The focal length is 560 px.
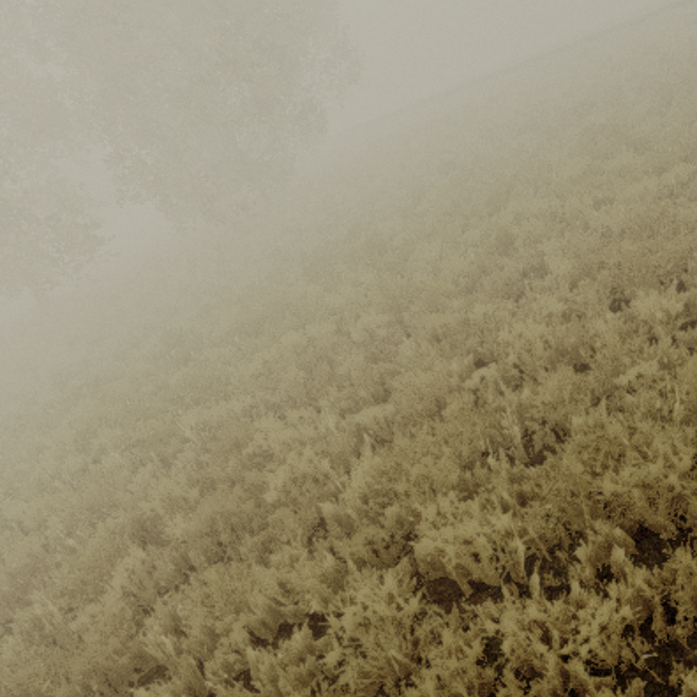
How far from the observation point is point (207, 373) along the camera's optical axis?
30.3ft

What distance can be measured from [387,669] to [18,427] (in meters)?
10.3

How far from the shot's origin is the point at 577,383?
4970 mm

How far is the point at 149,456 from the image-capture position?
822 cm

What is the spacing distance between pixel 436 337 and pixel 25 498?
601 centimetres

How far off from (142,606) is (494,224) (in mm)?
7281

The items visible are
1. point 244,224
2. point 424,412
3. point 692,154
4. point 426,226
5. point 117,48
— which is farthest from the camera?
point 244,224

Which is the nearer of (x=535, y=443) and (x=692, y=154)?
(x=535, y=443)

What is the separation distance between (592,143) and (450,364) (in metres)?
7.69

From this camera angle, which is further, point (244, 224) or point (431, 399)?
point (244, 224)

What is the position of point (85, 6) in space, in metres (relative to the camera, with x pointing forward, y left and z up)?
(19.59, 7.99, 10.68)

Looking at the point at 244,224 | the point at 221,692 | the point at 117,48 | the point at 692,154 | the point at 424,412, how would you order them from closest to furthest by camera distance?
1. the point at 221,692
2. the point at 424,412
3. the point at 692,154
4. the point at 117,48
5. the point at 244,224

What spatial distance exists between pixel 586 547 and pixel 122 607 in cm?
415

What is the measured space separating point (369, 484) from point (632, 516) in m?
2.35

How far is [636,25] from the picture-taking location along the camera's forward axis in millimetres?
29037

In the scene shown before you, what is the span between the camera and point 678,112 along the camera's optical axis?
10808mm

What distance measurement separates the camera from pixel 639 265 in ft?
20.2

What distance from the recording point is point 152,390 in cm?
1102

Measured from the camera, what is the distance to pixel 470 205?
1259 centimetres

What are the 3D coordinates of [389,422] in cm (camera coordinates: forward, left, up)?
(638, -50, -85)

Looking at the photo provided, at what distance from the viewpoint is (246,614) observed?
4846 millimetres

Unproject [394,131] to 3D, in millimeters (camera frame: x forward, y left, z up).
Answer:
(32617, -2853, 12317)
